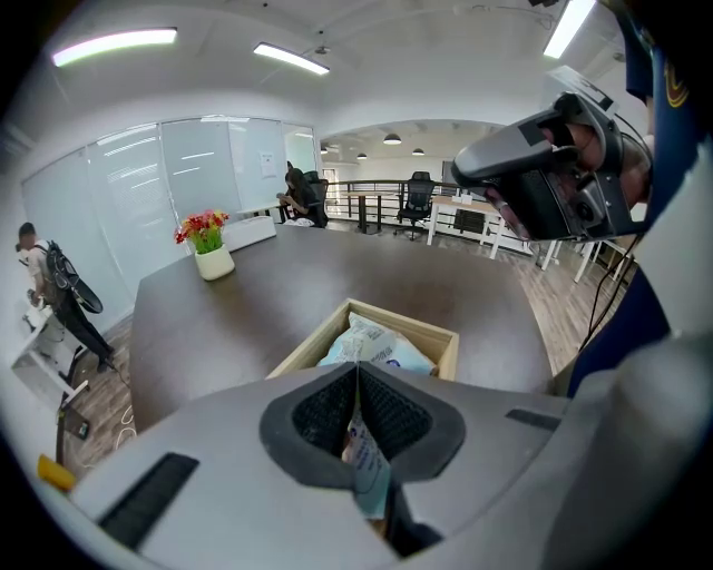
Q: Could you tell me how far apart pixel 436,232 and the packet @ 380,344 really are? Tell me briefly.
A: Straight line: 361.6cm.
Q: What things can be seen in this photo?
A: A dark table with a wooden box of packets, a white pot of red and yellow flowers, grippers, office chairs, desks and a few people are in view.
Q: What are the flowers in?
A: A white pot
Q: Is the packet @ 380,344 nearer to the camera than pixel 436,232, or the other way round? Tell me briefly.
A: The packet @ 380,344 is in front.
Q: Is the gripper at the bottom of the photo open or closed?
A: Its fingertips are together or nearly so, so it looks closed or almost closed.
